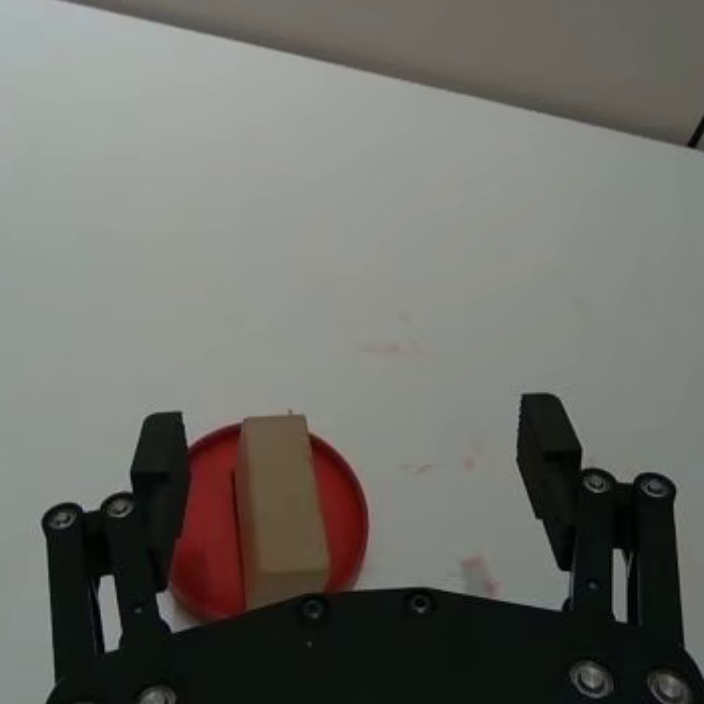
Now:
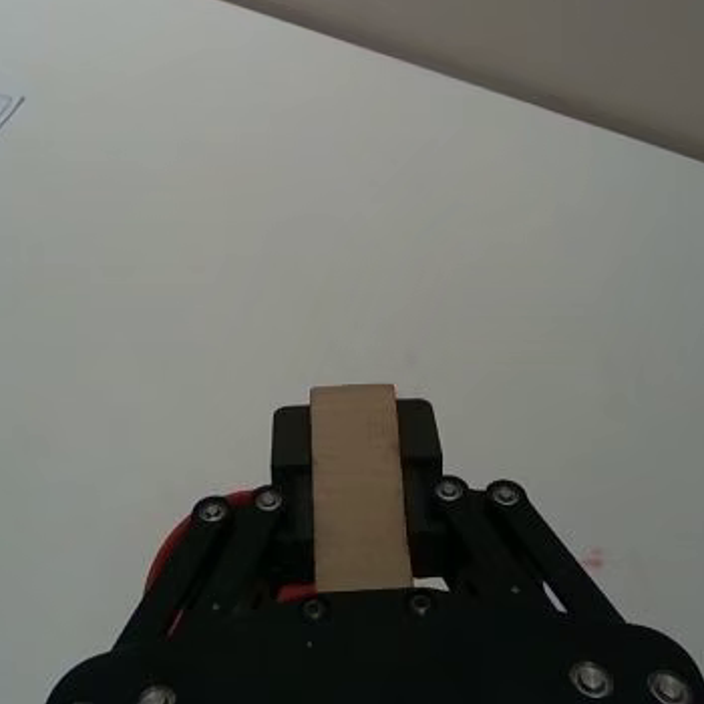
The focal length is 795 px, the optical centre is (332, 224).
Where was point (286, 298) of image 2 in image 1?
[273, 282]
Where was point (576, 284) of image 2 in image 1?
[540, 249]
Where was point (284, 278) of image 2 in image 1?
[269, 265]
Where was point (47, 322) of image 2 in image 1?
[47, 320]
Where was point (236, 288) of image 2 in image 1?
[225, 277]
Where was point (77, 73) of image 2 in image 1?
[52, 99]
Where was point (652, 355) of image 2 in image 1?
[618, 304]
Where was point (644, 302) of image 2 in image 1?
[605, 260]
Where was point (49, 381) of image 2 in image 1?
[54, 371]
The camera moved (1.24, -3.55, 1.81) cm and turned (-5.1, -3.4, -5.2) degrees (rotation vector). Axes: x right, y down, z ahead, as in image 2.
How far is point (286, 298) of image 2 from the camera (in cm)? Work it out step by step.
In image 1: (273, 282)
Lens distortion: small
Corrected for the turn = (273, 282) rotated by (5.1, 3.4, 5.2) degrees = (319, 208)
Disparity in y = 208 - 298 = -90 px
Pixels from centre = 208 - 224 = -16 px
Depth = (focal length × move down - pixels from centre × move ahead) / disparity = (795 × (-3.55) - (-16) × 1.81) / (-90) = (-2822.25 - (-28.96)) / (-90) = -2793.29 / (-90) = 31.0 cm
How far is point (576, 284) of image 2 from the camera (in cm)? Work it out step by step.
In image 1: (540, 249)
Lens distortion: small
Corrected for the turn = (540, 249) rotated by (5.1, 3.4, 5.2) degrees = (591, 199)
Disparity in y = 199 - 284 = -85 px
Pixels from centre = 199 - 224 = -25 px
Depth = (focal length × move down - pixels from centre × move ahead) / disparity = (795 × (-3.55) - (-25) × 1.81) / (-85) = (-2822.25 - (-45.25)) / (-85) = -2777 / (-85) = 32.7 cm
